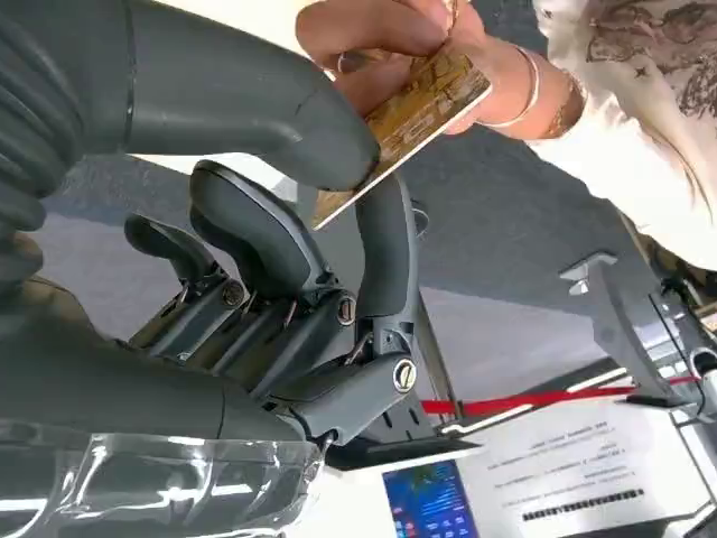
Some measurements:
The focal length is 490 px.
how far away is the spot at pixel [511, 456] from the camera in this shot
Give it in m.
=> Approx. 6.61 m.
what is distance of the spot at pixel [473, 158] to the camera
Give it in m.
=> Approx. 1.93 m.
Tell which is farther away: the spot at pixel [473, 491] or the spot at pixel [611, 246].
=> The spot at pixel [473, 491].
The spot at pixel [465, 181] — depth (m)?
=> Approx. 2.04 m.
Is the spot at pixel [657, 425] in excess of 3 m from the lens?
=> Yes.
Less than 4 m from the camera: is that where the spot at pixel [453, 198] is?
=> Yes.
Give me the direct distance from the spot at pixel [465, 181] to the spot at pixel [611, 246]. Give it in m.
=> Approx. 1.54 m.
